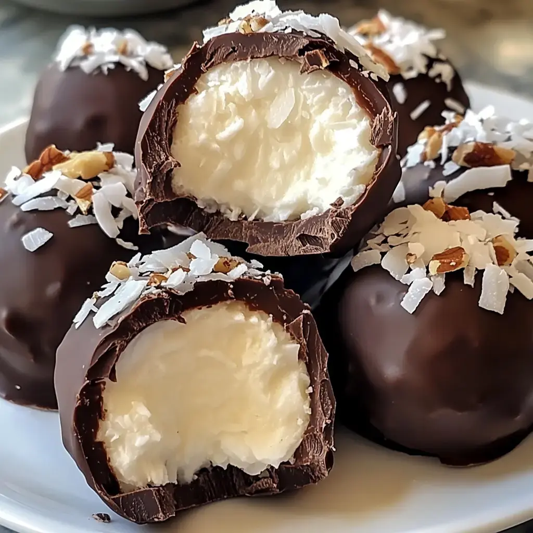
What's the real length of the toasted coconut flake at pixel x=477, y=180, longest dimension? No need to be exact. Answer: Best guess, 11 mm.
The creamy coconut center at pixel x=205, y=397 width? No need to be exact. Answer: Close to 32 mm.
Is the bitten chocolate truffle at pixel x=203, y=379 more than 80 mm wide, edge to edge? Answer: no
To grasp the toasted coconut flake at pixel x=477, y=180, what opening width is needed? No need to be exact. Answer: Close to 3 mm.
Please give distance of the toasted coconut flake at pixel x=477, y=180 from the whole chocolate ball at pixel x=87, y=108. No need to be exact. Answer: Around 75 mm.
